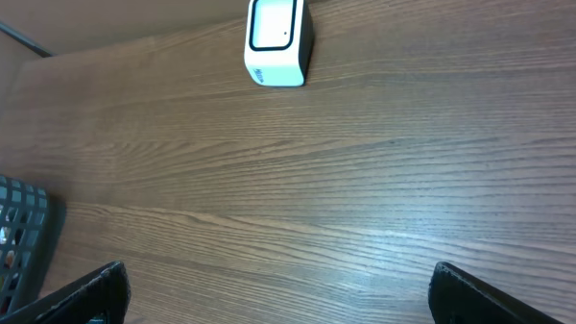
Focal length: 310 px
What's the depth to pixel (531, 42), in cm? I'd say 39.3 cm.
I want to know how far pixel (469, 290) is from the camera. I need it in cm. Roughly 7.6 cm.
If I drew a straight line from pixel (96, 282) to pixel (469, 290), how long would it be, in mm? Best guess: 93 mm.
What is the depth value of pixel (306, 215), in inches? Maybe 16.6 in.
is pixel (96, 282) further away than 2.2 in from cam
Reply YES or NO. YES.
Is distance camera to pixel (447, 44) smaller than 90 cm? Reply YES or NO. YES.
